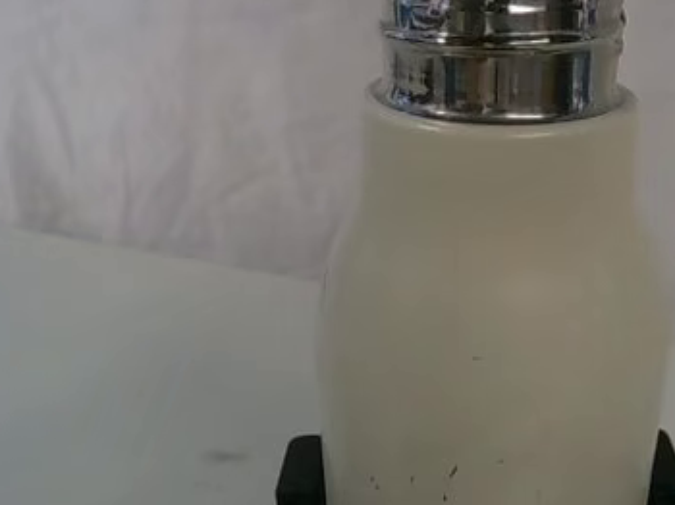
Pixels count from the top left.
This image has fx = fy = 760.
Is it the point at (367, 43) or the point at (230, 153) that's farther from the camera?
the point at (230, 153)

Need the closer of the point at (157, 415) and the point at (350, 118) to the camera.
the point at (157, 415)

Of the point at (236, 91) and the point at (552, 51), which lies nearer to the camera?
the point at (552, 51)

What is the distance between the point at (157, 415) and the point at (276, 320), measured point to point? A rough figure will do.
10 centimetres

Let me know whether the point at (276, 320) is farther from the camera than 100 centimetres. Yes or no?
no

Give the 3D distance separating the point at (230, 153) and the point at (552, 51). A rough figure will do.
47 centimetres

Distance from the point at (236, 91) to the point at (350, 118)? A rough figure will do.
9 centimetres

